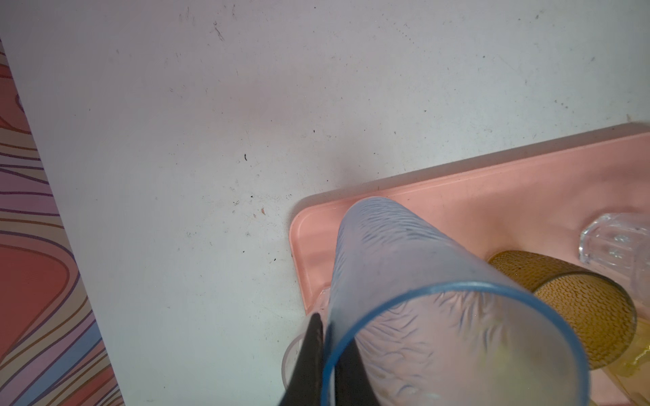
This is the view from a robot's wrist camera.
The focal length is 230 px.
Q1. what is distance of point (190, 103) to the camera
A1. 27.6 centimetres

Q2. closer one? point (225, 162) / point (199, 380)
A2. point (225, 162)

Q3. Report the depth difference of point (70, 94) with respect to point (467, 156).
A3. 6.5 centimetres

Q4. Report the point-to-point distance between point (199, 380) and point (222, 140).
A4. 31.8 centimetres

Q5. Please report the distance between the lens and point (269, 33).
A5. 25.2 centimetres

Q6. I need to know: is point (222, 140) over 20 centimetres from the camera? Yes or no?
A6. yes

